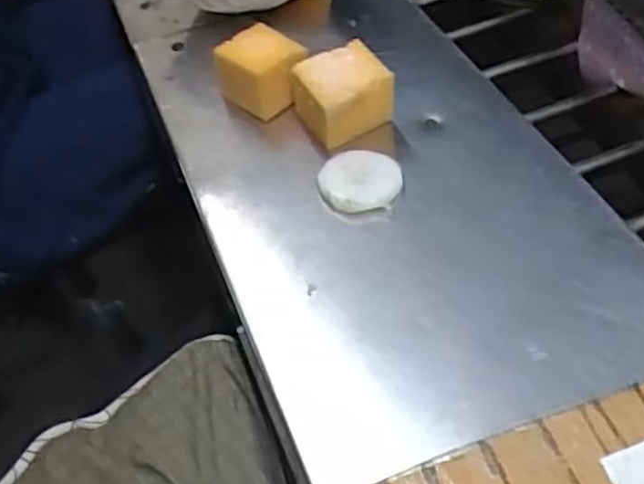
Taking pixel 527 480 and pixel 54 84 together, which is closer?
pixel 527 480

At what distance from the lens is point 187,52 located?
602mm

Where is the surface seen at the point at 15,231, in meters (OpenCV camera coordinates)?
(-0.279, -0.010, 0.649)

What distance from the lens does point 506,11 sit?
681 mm

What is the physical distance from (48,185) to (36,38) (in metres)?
0.16

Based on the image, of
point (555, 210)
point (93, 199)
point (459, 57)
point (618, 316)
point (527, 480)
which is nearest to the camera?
point (527, 480)

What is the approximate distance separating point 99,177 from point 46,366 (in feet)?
2.56

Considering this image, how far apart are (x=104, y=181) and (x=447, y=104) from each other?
34.1 centimetres

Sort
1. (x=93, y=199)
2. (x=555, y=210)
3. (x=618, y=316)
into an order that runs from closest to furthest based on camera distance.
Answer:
(x=618, y=316) < (x=555, y=210) < (x=93, y=199)

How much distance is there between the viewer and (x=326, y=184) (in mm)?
477

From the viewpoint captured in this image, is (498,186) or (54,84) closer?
(498,186)

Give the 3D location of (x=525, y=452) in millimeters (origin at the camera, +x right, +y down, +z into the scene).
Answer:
(99, 102, 350)

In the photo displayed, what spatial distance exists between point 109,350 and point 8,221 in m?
0.74

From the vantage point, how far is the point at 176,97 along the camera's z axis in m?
0.58

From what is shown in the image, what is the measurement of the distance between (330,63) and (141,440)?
0.955 feet

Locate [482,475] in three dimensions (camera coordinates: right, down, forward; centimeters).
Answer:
(7.7, 11.2, 34.4)

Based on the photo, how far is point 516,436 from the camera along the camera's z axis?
355mm

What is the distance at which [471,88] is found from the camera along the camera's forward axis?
545 mm

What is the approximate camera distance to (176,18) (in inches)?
24.94

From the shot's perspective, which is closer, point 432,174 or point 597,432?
point 597,432

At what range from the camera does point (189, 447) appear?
0.49 m

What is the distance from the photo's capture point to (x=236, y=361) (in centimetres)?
51.1

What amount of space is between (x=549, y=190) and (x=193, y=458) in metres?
0.29
